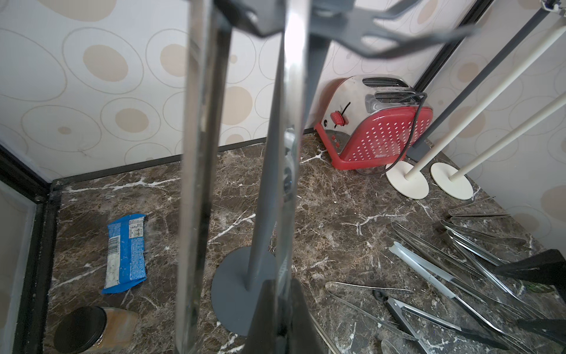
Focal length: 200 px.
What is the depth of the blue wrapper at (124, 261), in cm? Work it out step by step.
Real span ≈ 12.9 cm
Edges: (124, 216), (124, 291)
Span in the image = 291 - 216 = 75 px
Depth = focal length · real span / span in the image = 200 · 12.9 / 75 = 34.4 cm
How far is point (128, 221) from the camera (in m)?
0.39
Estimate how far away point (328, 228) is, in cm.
47.5
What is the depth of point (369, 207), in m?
0.53
